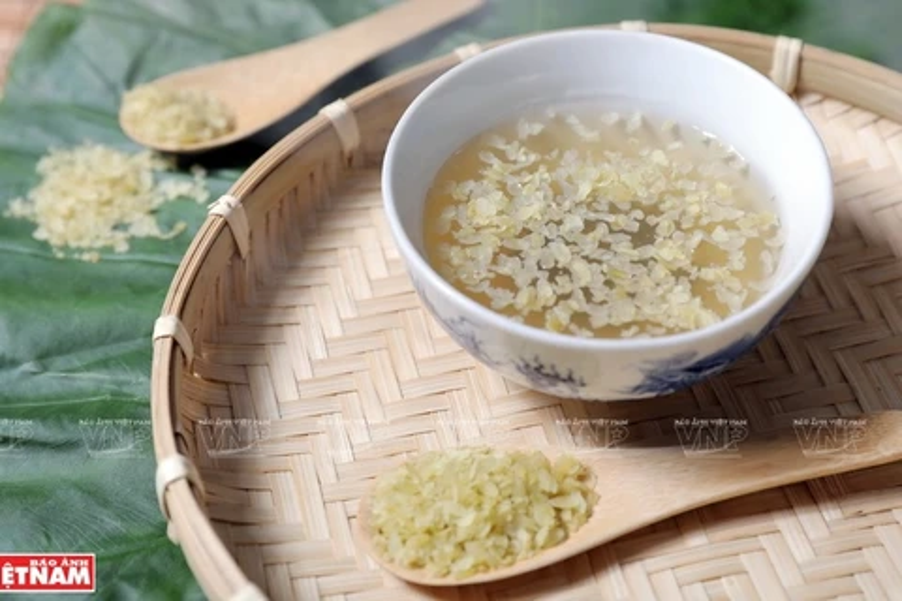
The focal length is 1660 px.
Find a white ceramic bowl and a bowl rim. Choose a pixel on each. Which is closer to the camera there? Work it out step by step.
White ceramic bowl: at (651, 87), depth ~ 46.9 cm
Bowl rim: at (615, 344), depth ~ 39.0 cm
Compare the depths: 39.0 < 46.9
Closer to the camera: bowl rim
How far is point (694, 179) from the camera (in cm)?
45.8
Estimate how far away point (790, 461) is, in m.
0.414
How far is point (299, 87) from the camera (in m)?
0.578
